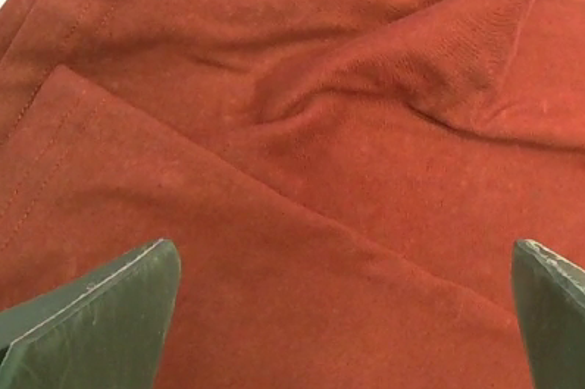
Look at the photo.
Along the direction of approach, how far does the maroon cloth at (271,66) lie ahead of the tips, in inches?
4.4 in or so.

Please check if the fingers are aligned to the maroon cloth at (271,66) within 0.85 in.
Nope

